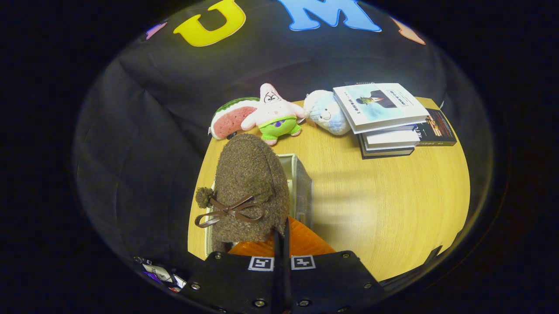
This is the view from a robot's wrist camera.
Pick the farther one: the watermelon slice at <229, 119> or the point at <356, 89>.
That would be the watermelon slice at <229, 119>.
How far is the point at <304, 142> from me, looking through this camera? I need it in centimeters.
47.4 cm.
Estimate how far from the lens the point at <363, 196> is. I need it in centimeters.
The point at <363, 196> sits about 33.1 cm away.
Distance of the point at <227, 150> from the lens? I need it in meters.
It's 0.149 m away.
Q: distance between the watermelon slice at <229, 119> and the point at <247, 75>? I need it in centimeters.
Somewhere around 24.4 cm.
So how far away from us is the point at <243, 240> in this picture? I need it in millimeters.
It's 93 mm away.
